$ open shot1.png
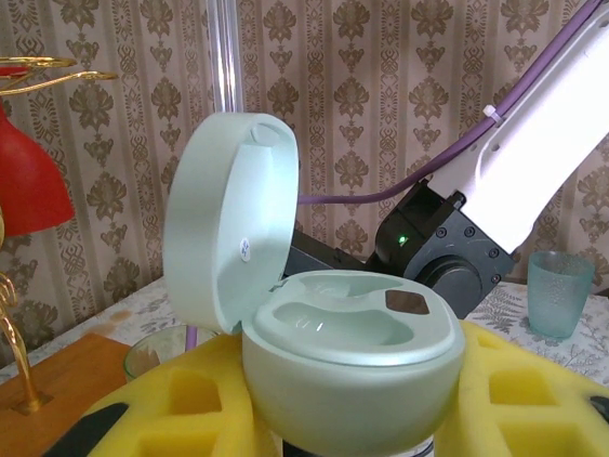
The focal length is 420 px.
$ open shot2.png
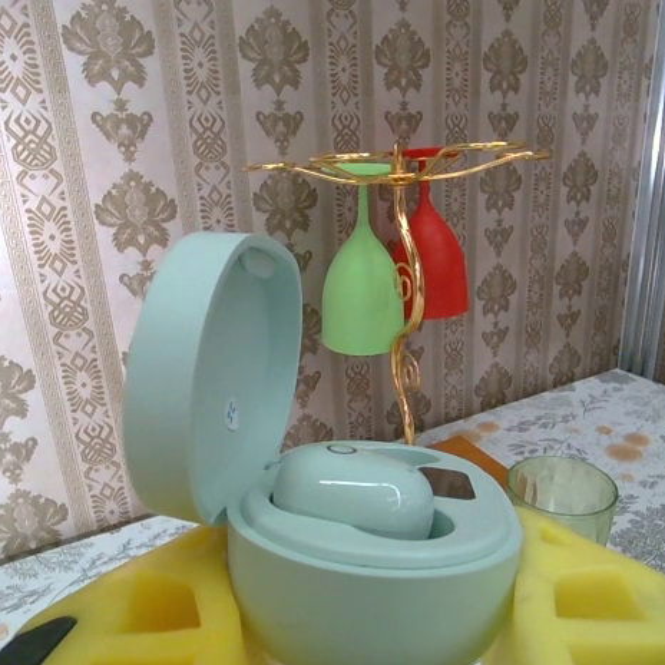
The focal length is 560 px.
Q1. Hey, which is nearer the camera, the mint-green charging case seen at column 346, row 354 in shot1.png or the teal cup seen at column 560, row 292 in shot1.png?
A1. Closer: the mint-green charging case

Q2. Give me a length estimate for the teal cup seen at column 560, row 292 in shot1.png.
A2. It measures roughly 116 millimeters.

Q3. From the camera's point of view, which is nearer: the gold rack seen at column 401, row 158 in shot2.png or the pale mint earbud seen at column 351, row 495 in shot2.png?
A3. The pale mint earbud is closest.

